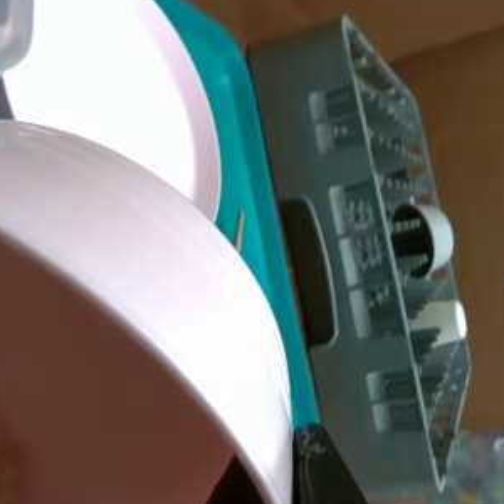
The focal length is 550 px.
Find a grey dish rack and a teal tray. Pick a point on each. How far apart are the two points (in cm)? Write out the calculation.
Grey dish rack: at (341, 120), depth ≈ 54.0 cm
Teal tray: at (247, 199), depth ≈ 48.3 cm
Difference across the image ≈ 12.2 cm
Depth difference = 54.0 − 48.3 = 5.7 cm
Distance = √(difference across the image² + depth difference²) = √(12.2² + 5.7²) = 13.5 cm
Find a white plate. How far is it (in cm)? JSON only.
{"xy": [103, 83], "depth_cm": 32.2}
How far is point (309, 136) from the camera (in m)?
0.550
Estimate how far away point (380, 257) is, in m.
0.536
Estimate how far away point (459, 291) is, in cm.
109.4
